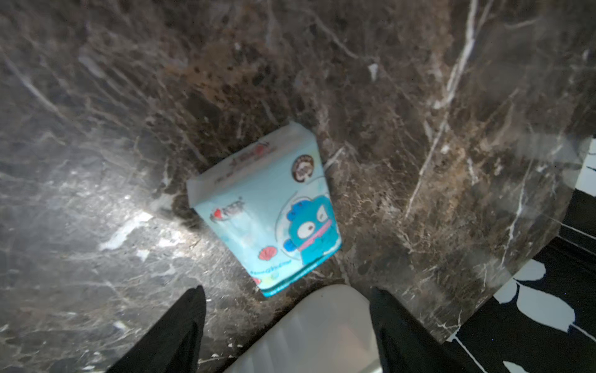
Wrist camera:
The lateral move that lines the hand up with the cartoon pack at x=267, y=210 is 1.0 centimeters to the left.
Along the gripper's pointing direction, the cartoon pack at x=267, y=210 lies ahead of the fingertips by 0.9 centimeters.
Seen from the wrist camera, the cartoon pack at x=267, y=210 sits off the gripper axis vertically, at 4.0 centimeters up.
